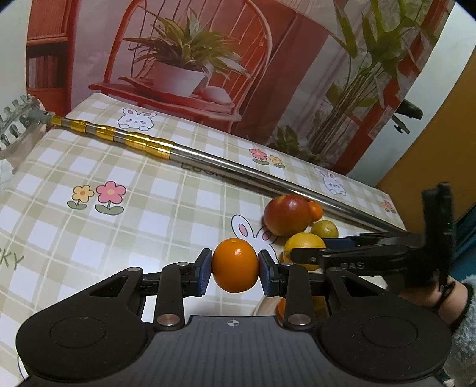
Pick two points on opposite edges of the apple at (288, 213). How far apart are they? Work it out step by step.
Physical size: about 7.1 cm
Edge pixels: (263, 224), (309, 206)
Size in the image = sqrt((309 - 263)^2 + (224 - 206)^2) = 49 px
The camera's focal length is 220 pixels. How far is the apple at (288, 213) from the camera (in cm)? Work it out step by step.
Distance from the camera = focal length * physical size / size in the image = 220 * 7.1 / 49 = 31.9 cm
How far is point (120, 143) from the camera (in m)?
0.315
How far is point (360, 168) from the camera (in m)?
1.069
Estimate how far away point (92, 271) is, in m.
0.190
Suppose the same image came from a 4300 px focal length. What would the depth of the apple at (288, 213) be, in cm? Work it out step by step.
Distance from the camera = focal length * physical size / size in the image = 4300 * 7.1 / 49 = 623.1 cm
